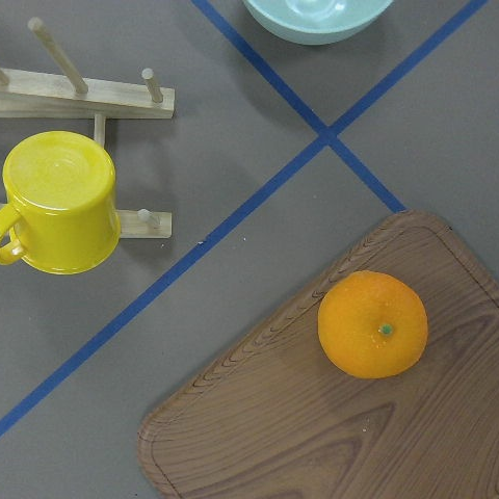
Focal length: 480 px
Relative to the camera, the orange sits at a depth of 31 cm.
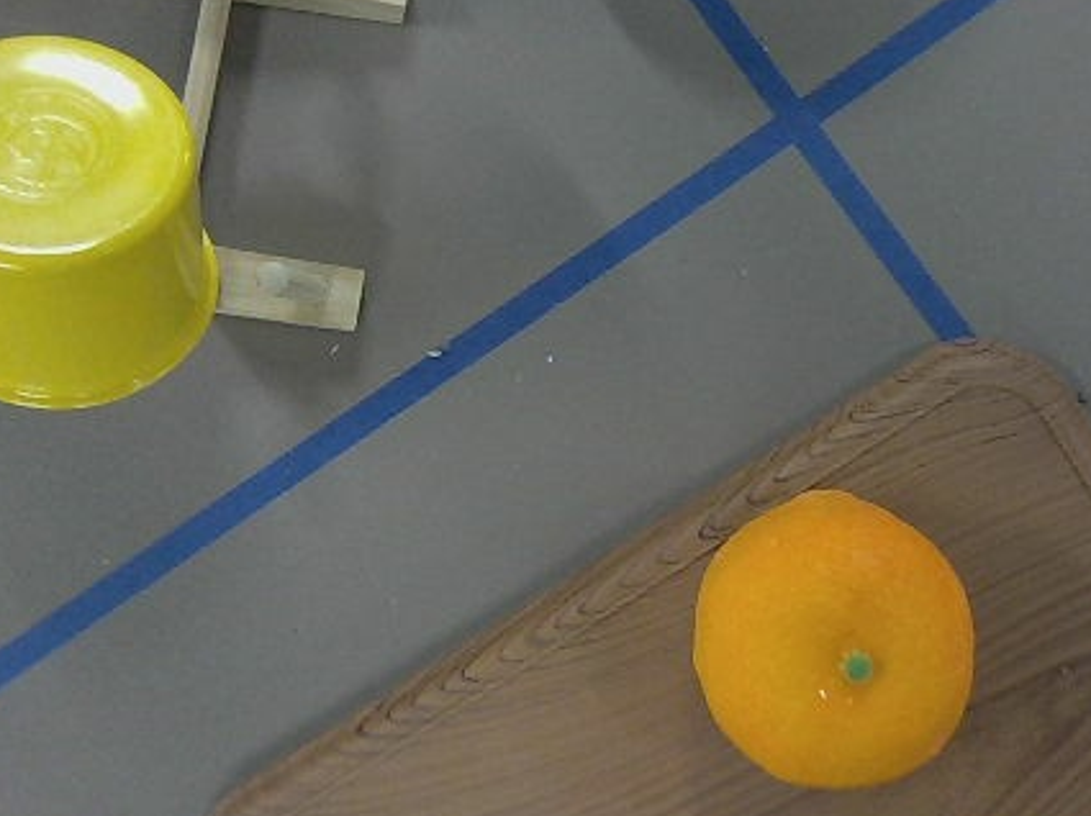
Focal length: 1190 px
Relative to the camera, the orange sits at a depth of 29 cm.
